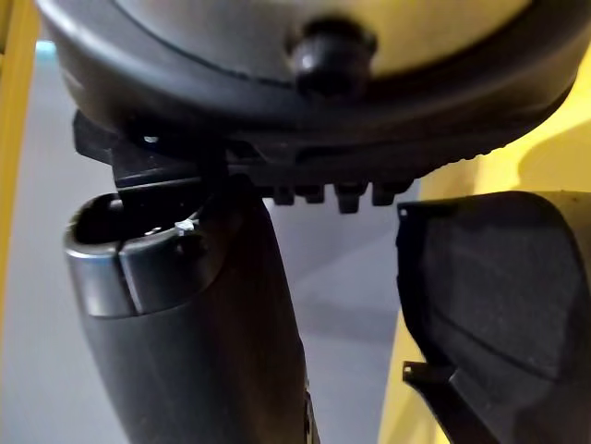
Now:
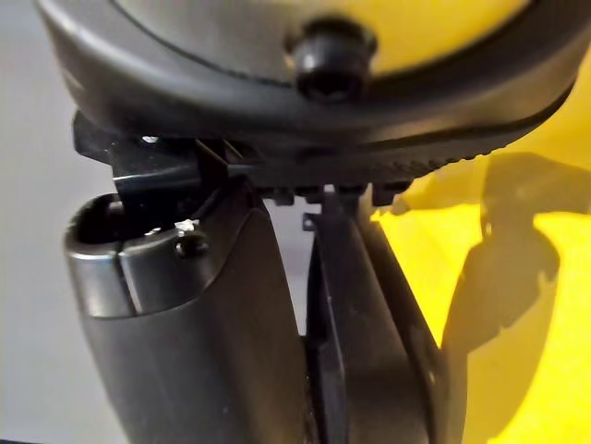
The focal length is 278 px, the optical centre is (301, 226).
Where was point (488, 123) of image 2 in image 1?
on the gripper
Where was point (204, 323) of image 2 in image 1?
on the gripper
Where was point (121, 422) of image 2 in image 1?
on the gripper
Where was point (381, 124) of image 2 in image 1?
on the gripper
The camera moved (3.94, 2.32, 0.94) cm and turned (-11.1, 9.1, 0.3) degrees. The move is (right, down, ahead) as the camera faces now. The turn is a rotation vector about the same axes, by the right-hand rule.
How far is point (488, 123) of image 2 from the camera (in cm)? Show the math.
Same point in image 1: it moves with the camera, so can't triangulate
Estimated depth ≈ 6.8 cm
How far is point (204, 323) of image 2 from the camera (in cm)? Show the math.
Same point in image 1: it moves with the camera, so can't triangulate
Estimated depth ≈ 5.6 cm
